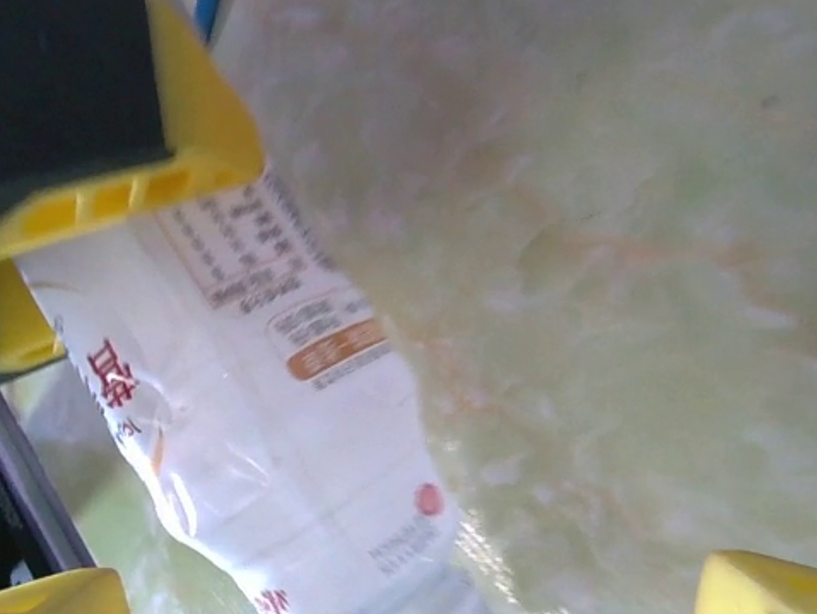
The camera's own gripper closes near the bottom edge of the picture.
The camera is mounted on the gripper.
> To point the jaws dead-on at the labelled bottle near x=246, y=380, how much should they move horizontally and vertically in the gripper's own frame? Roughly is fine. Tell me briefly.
Shift it 3 cm left and 1 cm up.
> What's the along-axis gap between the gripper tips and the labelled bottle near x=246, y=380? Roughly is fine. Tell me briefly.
Roughly 5 cm ahead of the tips.
